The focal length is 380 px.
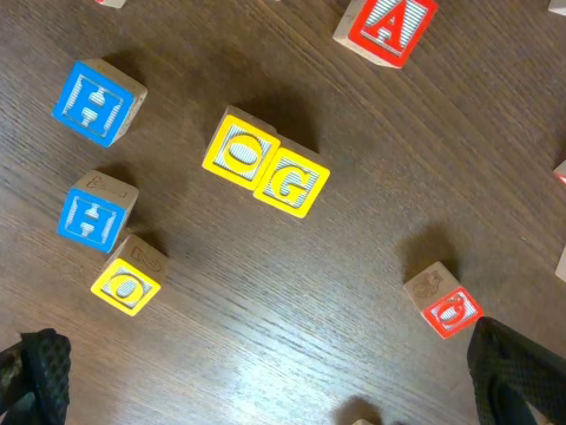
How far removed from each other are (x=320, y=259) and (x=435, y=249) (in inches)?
3.05

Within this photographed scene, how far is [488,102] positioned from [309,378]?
226 millimetres

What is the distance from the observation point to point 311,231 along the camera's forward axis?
0.812 feet

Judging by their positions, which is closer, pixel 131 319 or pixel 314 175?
pixel 314 175

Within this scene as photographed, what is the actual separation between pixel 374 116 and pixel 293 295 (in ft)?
0.422

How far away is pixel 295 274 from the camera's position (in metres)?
0.259

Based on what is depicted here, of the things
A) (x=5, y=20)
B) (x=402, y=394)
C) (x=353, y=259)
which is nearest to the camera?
(x=5, y=20)

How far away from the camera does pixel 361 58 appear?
0.686 ft

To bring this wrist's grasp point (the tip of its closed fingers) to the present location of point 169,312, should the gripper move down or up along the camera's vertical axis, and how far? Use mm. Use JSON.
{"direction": "down", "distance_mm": 35}

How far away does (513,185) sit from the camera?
24.8 cm

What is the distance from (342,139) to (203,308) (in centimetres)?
14.6

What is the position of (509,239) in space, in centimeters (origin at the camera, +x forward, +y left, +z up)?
(26.4, -15.1, -1.8)

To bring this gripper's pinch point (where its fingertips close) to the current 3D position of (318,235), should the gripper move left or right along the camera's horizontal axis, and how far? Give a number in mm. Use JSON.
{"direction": "right", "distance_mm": 30}

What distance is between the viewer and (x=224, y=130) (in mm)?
186

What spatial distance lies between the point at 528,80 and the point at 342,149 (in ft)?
0.359

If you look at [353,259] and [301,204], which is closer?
[301,204]

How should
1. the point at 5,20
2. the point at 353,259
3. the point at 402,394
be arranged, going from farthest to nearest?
the point at 402,394 → the point at 353,259 → the point at 5,20

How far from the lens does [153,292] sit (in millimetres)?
218

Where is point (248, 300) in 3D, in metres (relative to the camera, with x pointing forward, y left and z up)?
(0.264, 0.024, -0.061)

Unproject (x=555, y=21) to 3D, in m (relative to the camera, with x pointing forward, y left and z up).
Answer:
(0.212, -0.144, 0.101)

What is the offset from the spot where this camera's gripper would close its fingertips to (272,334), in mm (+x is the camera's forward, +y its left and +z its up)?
(182, 0, -54)

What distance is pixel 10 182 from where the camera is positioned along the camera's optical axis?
0.706 ft

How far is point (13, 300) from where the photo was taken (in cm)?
24.7

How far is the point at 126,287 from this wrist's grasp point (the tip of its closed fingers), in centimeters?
14.6

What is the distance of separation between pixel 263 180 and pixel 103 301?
148 millimetres

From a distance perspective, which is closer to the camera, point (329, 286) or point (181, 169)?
point (181, 169)

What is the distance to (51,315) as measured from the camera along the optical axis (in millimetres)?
254
